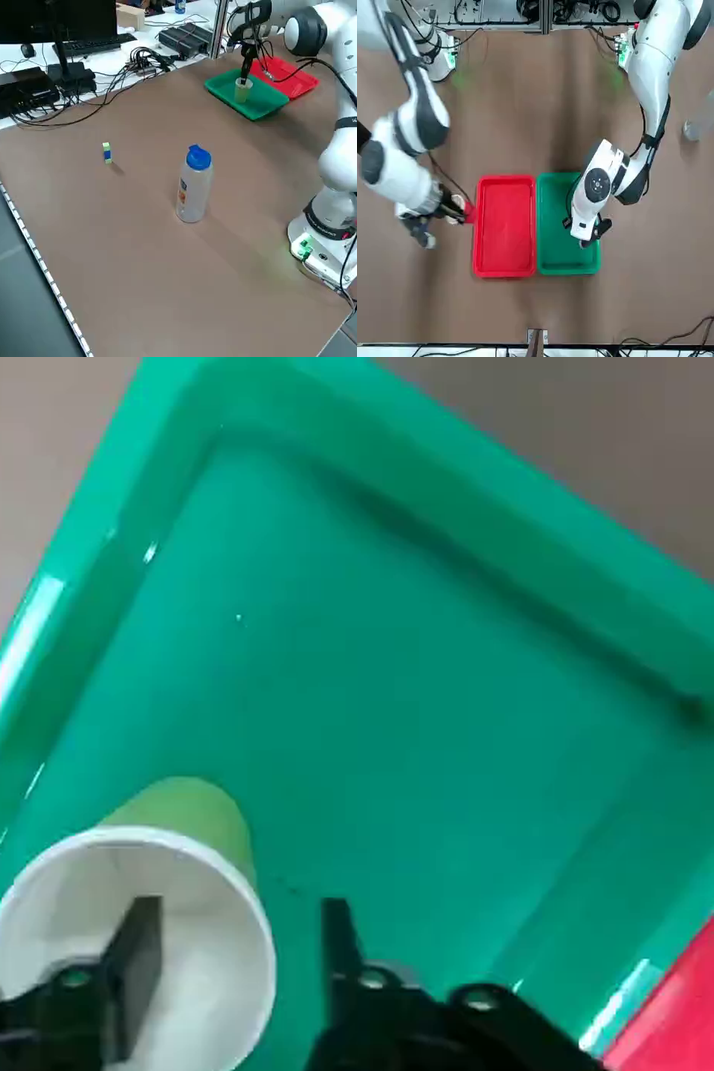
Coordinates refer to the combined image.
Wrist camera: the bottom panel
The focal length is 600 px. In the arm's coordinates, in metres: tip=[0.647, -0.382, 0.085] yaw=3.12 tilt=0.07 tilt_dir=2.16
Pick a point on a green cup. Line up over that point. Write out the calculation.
Green cup: at (207, 971)
Where the gripper would land: (243, 927)
Offset right in the picture ≈ -0.010 m
Offset up in the picture ≈ -0.018 m
Picture right, in the arm's axes = (cos(yaw), sin(yaw)) = (cos(3.12), sin(3.12)) = (-1.000, 0.022)
Picture up, in the arm's axes = (-sin(yaw), cos(yaw)) = (-0.022, -1.000)
Move = offset right · picture right + offset up · picture up = -0.010 · (-1.000, 0.022) + (-0.018) · (-0.022, -1.000) = (0.010, 0.018) m
Target = tip + move = (0.647, -0.382) + (0.010, 0.018) = (0.657, -0.364) m
Distance to move = √(0.010² + 0.018²) = 0.021 m
Lined up before the move (within 0.02 m)? 0.021 ≥ 0.02, so no
